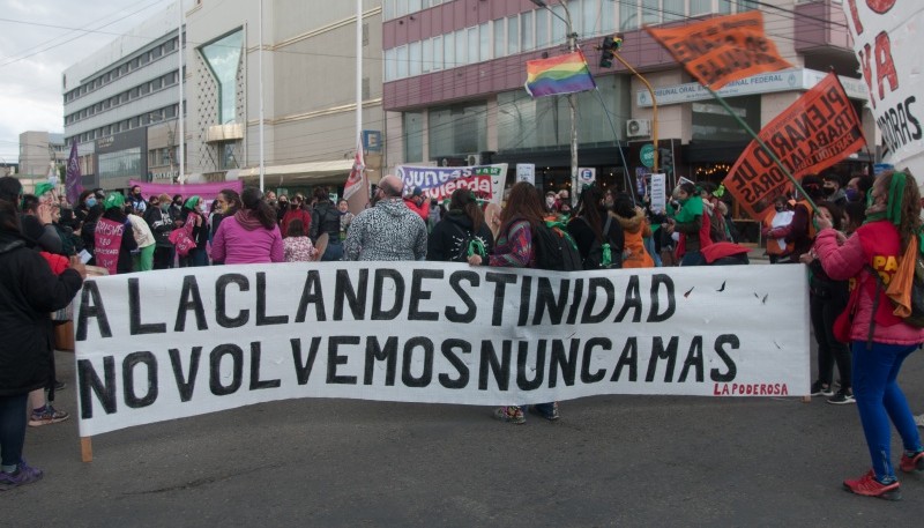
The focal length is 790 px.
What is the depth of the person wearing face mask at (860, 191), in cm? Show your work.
Endpoints: (861, 174), (861, 203)
Real size: about 23.8 cm
Apparent size = 203 - 174 = 29 px
Depth = focal length * real size / apparent size = 790 * 23.8 / 29 = 648.3 cm
